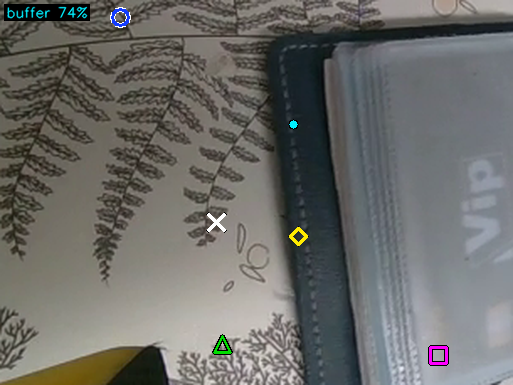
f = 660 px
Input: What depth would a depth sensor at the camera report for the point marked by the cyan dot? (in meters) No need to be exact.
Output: 0.16 meters
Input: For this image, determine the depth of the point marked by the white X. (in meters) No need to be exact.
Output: 0.16 meters
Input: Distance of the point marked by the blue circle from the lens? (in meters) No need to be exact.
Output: 0.15 meters
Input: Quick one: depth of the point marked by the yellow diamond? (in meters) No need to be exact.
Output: 0.16 meters
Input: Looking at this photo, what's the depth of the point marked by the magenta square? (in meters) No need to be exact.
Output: 0.17 meters
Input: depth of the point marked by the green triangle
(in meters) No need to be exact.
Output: 0.16 meters
